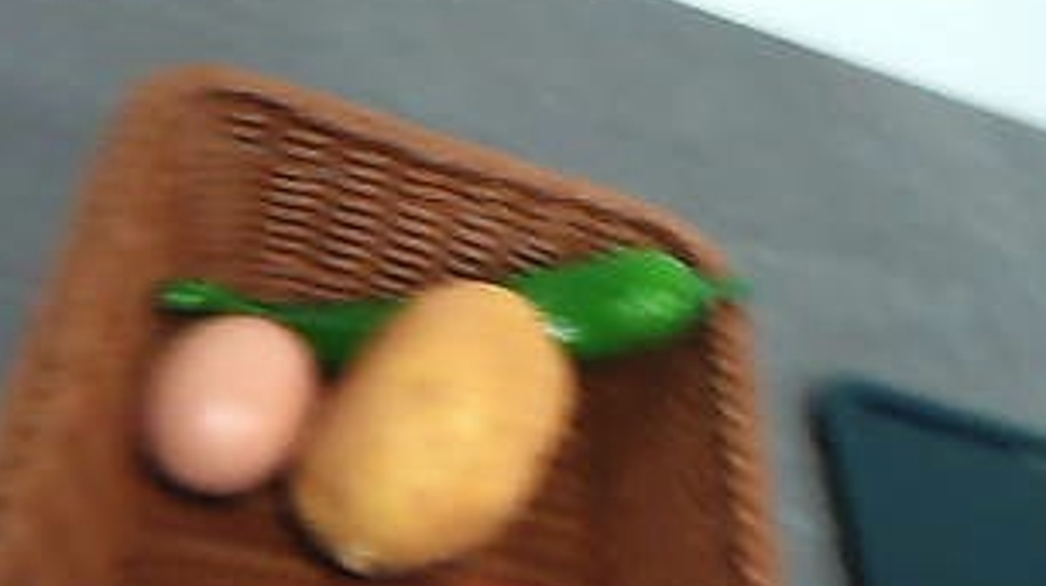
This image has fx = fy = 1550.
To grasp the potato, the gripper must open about 6 cm.
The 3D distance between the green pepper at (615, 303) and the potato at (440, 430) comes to 10 cm.
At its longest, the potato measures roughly 9 cm.
